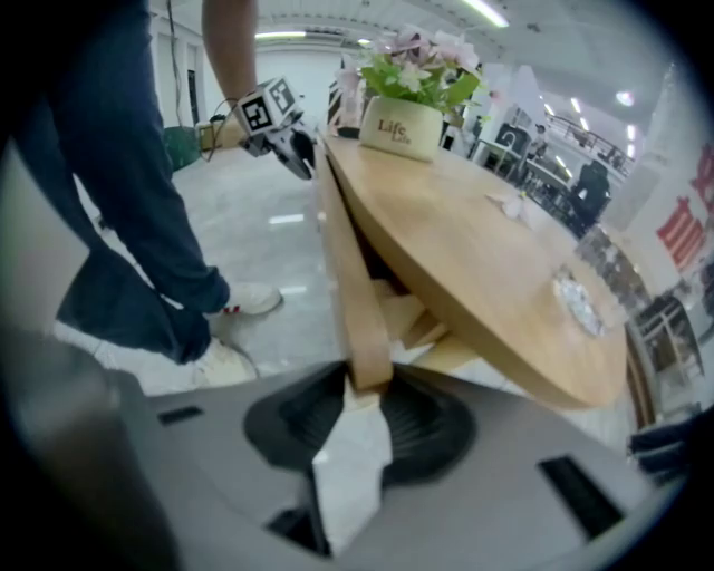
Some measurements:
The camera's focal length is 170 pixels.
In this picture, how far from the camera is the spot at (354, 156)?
It's 16.9 cm away.

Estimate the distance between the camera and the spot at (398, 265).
The depth is 8.6 cm.

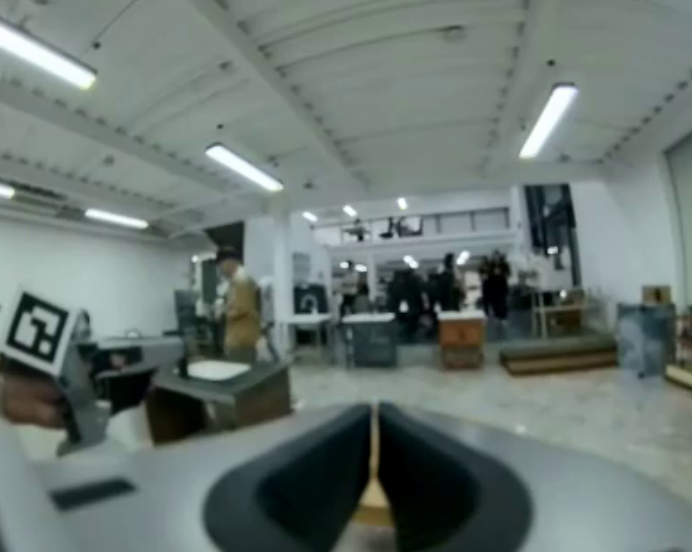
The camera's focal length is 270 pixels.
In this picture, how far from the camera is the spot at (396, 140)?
It's 291.2 cm away.

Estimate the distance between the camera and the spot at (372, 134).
The depth is 279.3 cm.

